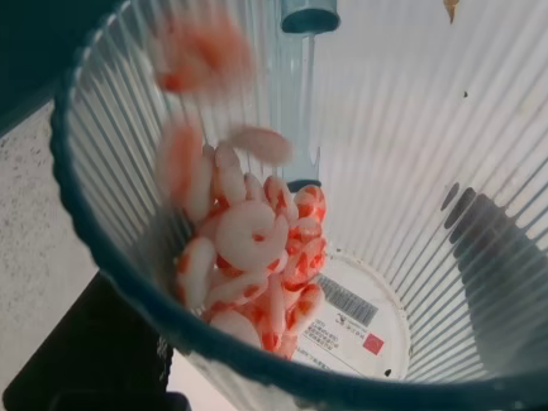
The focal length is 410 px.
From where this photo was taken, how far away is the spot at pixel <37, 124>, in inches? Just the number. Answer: 10
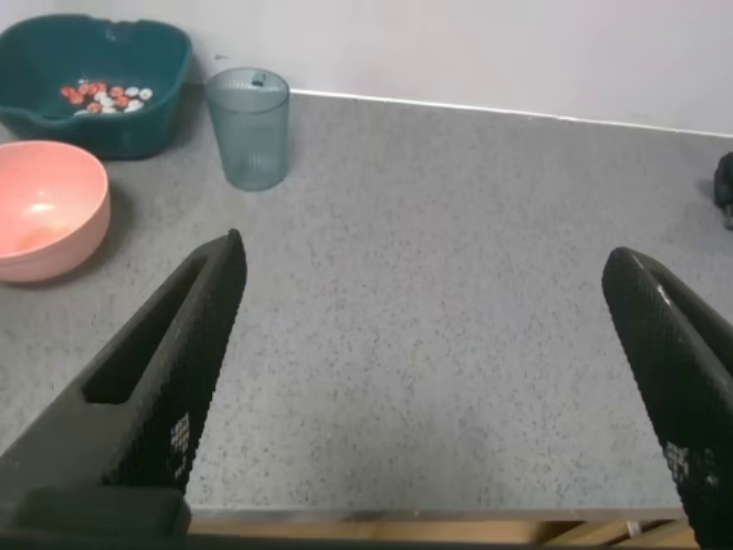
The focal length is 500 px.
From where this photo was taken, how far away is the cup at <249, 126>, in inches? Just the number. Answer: 20
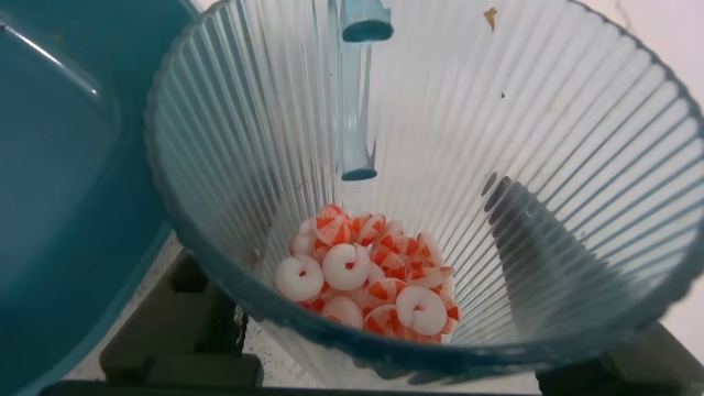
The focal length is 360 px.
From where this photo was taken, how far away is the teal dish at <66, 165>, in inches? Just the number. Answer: 8
